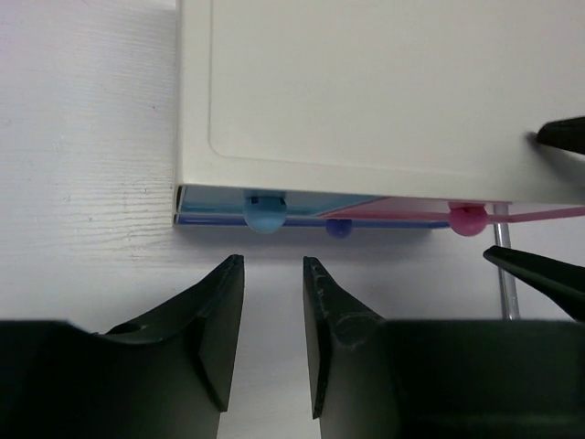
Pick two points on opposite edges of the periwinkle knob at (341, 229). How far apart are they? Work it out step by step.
Physical span: about 1.8 cm
Opposite edges: (326, 229), (352, 229)
Span in the image = 352 - 326 = 26 px
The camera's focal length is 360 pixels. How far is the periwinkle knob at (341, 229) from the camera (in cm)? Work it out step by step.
Depth = focal length * physical span / span in the image = 360 * 1.8 / 26 = 24.9 cm
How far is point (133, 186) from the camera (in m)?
0.255
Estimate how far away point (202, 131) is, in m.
0.112
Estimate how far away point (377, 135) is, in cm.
13.2
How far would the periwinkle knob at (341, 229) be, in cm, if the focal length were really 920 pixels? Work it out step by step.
Depth = focal length * physical span / span in the image = 920 * 1.8 / 26 = 63.7 cm
